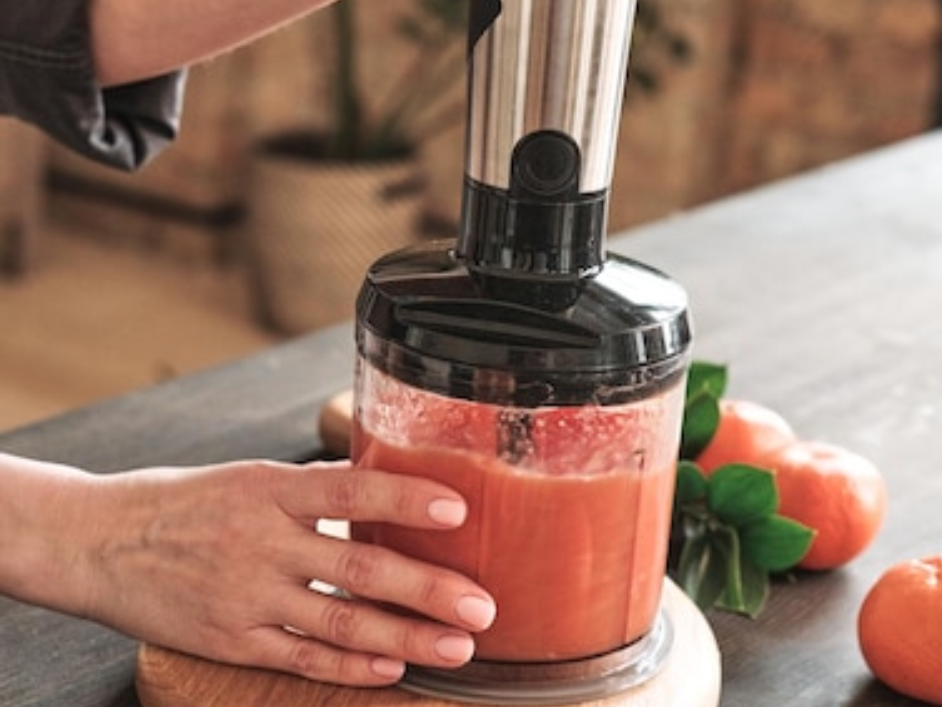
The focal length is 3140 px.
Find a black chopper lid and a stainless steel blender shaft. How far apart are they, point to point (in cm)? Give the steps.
Black chopper lid: at (522, 332), depth ≈ 111.7 cm
Stainless steel blender shaft: at (549, 53), depth ≈ 112.6 cm
Gap across the image ≈ 10.0 cm
Depth gap = 112.6 − 111.7 = 0.9 cm
Distance = √(gap across the image² + depth gap²) = √(10.0² + 0.9²) = 10.0 cm
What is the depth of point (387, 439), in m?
1.147
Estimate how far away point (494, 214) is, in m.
1.153
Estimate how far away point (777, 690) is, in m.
1.228
